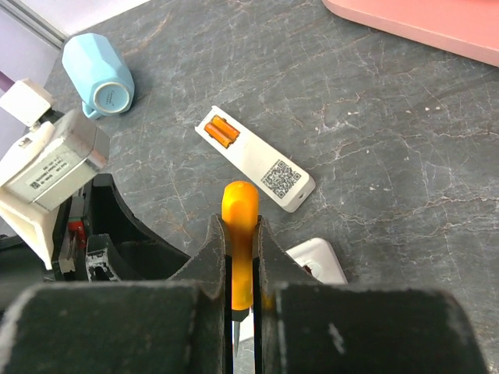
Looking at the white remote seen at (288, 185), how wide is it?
1.3 in
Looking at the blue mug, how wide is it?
2.9 in
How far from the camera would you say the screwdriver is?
5.0 in
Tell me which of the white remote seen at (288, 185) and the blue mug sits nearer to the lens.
the white remote
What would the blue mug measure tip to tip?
4.7 in
